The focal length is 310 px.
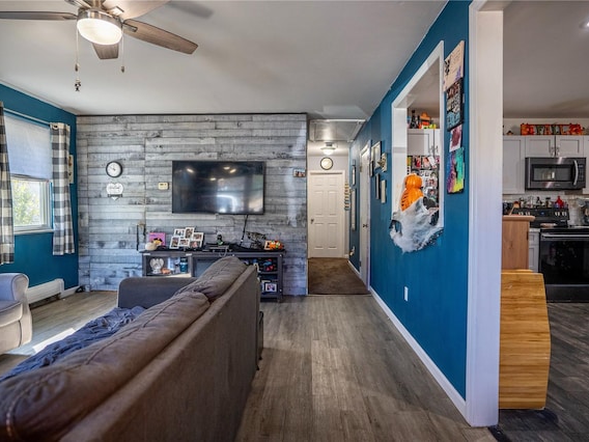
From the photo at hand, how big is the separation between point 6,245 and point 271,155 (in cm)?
314

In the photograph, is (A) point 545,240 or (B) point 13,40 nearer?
(B) point 13,40

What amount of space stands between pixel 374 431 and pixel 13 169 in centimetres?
446

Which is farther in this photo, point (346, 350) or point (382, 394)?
point (346, 350)

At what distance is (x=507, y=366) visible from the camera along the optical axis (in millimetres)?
1836

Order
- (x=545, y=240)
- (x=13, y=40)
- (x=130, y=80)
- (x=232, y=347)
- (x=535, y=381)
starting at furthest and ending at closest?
(x=545, y=240), (x=130, y=80), (x=13, y=40), (x=535, y=381), (x=232, y=347)

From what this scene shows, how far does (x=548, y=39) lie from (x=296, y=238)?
326 cm

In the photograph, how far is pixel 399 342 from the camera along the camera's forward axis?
284 centimetres

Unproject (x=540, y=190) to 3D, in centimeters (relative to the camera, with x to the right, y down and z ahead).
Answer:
(343, -43, 434)

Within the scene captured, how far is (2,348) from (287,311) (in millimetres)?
2514

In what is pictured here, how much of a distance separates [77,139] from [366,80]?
4.11 metres

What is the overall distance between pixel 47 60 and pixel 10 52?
0.82 ft

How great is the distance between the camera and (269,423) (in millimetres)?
1751

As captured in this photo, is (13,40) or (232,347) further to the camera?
(13,40)

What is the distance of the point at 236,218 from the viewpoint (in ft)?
14.6

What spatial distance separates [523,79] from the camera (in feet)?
10.5

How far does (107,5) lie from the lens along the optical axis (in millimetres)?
1799

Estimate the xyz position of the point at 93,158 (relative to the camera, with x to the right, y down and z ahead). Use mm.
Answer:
(-2897, -907, 4556)

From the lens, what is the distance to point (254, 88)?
3.51 meters

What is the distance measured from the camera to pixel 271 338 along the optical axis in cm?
293

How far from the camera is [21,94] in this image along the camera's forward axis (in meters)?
3.70

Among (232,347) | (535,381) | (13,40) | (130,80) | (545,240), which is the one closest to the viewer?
(232,347)

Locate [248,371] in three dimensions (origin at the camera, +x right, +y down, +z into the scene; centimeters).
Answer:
(-28, 92, 193)
